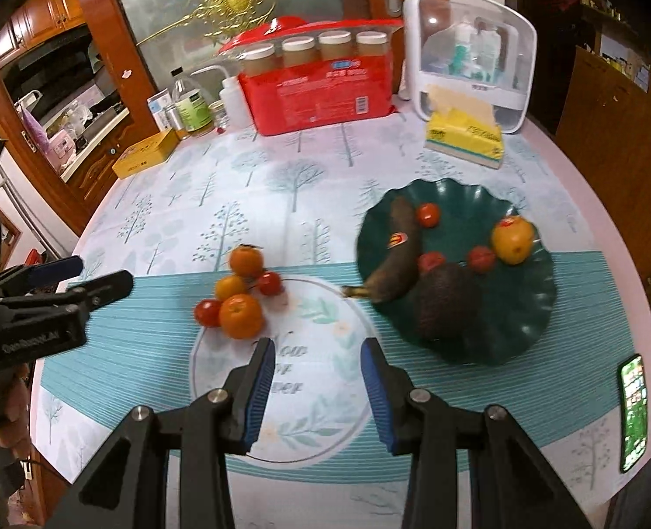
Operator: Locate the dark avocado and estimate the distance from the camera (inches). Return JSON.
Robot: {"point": [445, 302], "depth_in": 8.0}
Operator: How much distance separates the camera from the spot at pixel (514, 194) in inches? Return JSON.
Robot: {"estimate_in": 12.9}
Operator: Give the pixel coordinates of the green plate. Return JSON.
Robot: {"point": [526, 324]}
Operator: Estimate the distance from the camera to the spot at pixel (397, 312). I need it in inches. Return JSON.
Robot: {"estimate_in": 9.2}
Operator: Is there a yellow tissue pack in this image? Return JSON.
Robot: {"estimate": true}
